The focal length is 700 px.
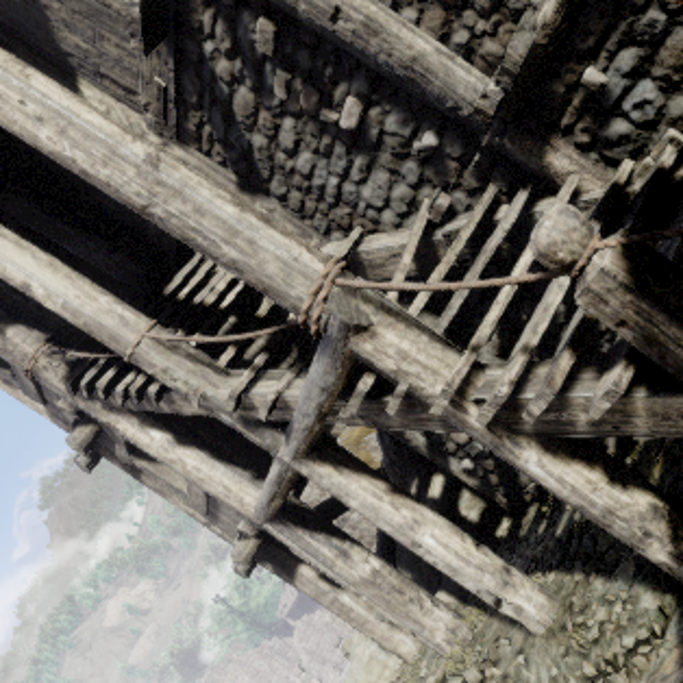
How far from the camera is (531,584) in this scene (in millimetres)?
6280

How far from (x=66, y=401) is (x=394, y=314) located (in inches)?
236

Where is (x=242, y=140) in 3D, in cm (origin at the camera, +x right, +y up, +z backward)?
(-93, 189, -734)

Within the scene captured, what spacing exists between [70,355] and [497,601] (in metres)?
5.47

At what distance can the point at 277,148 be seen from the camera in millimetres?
7138

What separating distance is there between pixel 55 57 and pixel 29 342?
3124 mm

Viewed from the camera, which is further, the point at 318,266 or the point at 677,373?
the point at 318,266

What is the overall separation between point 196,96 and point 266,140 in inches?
31.2

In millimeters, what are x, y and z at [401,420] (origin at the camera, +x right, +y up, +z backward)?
(443, -595, -4991)

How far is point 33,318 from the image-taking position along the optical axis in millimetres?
9082

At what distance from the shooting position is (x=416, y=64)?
553 cm

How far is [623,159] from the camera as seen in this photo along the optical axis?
16.9 feet

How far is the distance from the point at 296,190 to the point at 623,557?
4.72 m

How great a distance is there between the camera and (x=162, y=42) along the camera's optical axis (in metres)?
6.95

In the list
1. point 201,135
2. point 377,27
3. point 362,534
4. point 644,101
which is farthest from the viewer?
point 362,534

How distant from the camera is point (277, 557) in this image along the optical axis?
34.0 ft

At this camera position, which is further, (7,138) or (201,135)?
(7,138)

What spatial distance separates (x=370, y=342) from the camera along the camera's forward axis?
14.6 ft

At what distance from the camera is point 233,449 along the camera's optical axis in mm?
8725

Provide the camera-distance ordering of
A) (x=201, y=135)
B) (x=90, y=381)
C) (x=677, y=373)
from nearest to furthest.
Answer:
(x=677, y=373)
(x=201, y=135)
(x=90, y=381)

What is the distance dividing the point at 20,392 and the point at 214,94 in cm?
599

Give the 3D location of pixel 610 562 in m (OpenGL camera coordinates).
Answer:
(2.40, -1.97, -5.79)

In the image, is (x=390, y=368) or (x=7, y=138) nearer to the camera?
(x=390, y=368)
